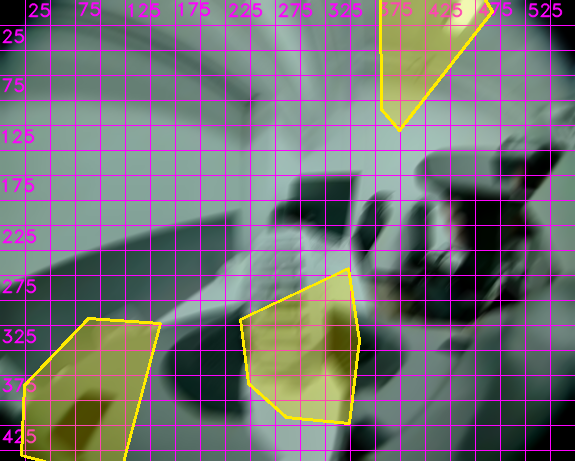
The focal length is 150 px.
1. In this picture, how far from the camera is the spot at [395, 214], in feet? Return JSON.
{"answer_ft": 5.3}
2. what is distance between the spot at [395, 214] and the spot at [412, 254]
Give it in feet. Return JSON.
{"answer_ft": 1.8}
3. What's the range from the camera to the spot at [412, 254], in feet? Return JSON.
{"answer_ft": 4.4}
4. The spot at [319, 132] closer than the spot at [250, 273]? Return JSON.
{"answer": false}
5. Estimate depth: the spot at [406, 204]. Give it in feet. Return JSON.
{"answer_ft": 5.1}
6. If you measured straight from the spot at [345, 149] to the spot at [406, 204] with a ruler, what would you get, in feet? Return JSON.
{"answer_ft": 3.3}
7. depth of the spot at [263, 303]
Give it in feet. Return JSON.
{"answer_ft": 0.3}
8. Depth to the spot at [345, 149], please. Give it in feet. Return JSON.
{"answer_ft": 5.3}
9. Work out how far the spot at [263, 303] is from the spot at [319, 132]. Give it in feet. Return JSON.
{"answer_ft": 6.8}
